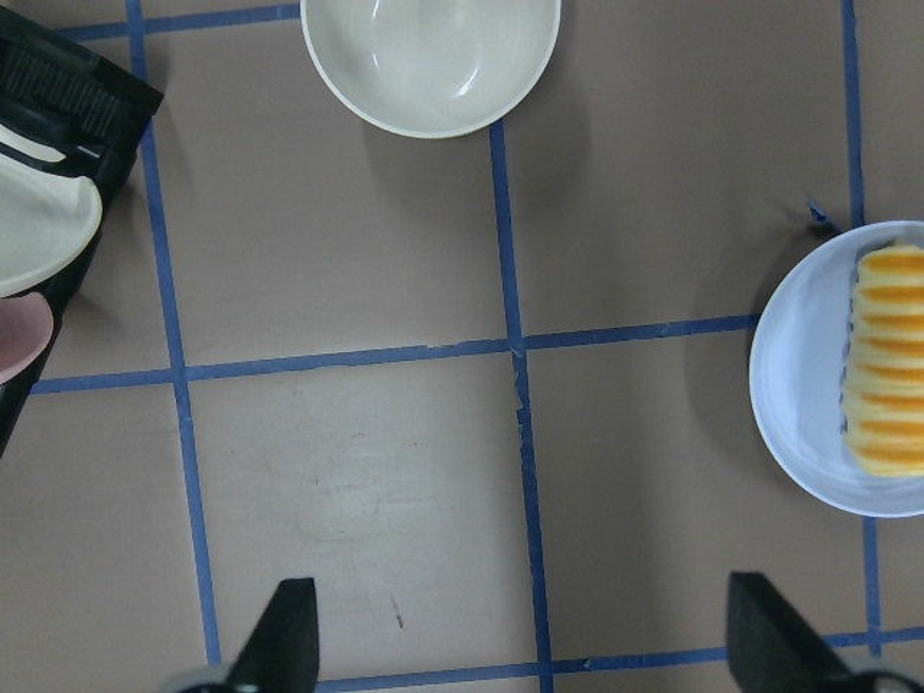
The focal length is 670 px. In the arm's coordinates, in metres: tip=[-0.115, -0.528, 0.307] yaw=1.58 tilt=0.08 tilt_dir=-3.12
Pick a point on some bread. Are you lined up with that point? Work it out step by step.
Bread: at (884, 381)
Spot straight below the gripper: (487, 413)
Offset right in the image: about 0.256 m
Offset up in the image: about 0.020 m
Image right, in the arm's axes = (cos(yaw), sin(yaw)) = (cos(1.58), sin(1.58)) = (-0.009, 1.000)
Image up, in the arm's axes = (-sin(yaw), cos(yaw)) = (-1.000, -0.009)
Move = offset right * image right + offset up * image up = 0.256 * (-0.009, 1.000) + 0.020 * (-1.000, -0.009) = (-0.022, 0.256) m
Target = tip + move = (-0.115, -0.528) + (-0.022, 0.256) = (-0.137, -0.272) m
Length of the move = sqrt((-0.022)^2 + 0.256^2) = 0.257 m
Lined up (within 0.02 m)? 0.257 >= 0.02, so no
